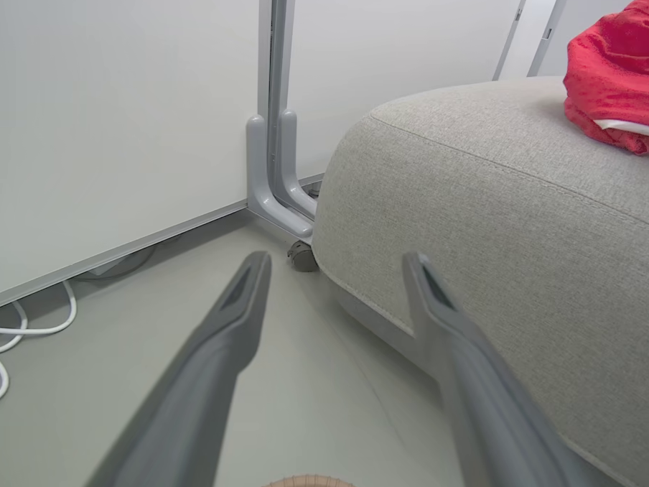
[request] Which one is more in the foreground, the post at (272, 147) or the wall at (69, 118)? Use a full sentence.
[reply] The nearer to the camera, of the post at (272, 147) and the wall at (69, 118), is the wall.
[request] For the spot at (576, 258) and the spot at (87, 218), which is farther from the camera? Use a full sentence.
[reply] Looking at the spot at (576, 258) and the spot at (87, 218), the one further back is the spot at (87, 218).
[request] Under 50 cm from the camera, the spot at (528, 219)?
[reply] yes
